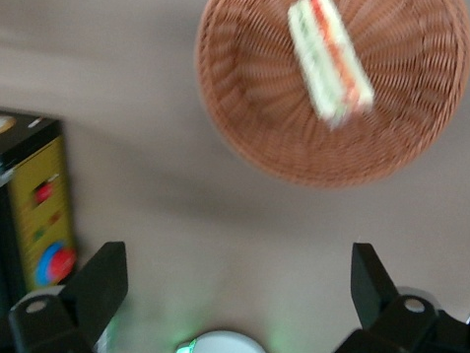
Prompt: quick check: the sandwich left or right of the tool tip
Response: right

Prompt: What lateral correction lines the TCP up with the basket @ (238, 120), in cm?
Response: 2.5 to the left

Prompt: on the wrist cam picture how far up or down is the basket from where the fingers aim
(in cm)
Response: 0.7 up

